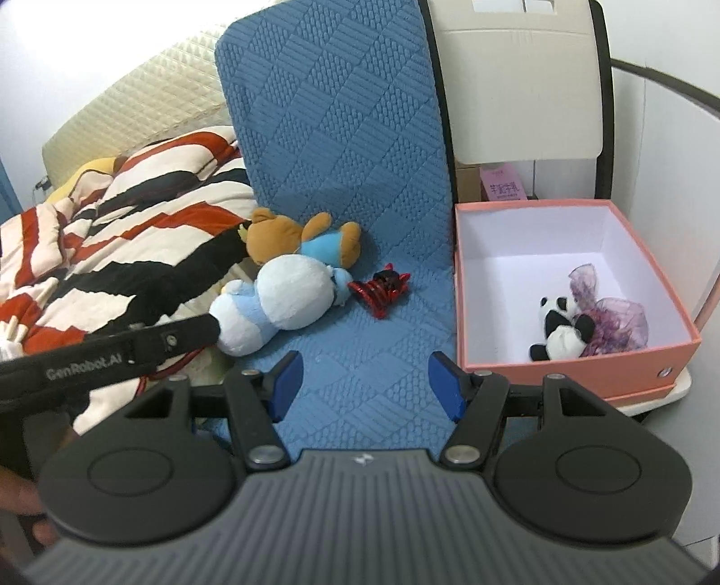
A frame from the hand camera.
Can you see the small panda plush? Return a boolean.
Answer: true
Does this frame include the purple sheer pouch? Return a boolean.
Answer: true
